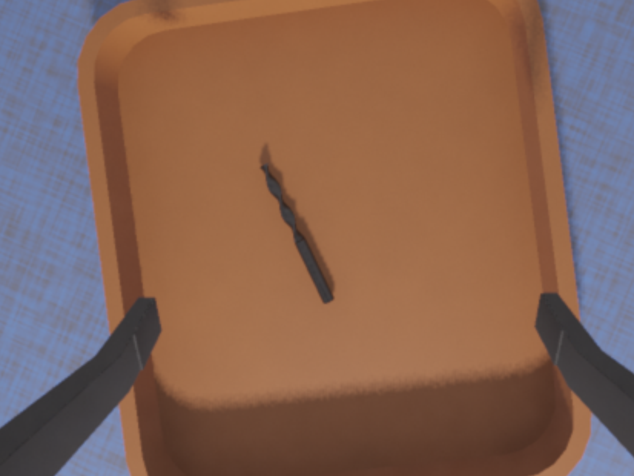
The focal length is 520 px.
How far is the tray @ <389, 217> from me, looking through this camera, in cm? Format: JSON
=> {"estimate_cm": 20.2}
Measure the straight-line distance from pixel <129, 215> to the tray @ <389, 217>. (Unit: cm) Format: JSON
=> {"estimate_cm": 10.1}
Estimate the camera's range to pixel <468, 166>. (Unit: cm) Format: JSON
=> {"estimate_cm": 19.7}
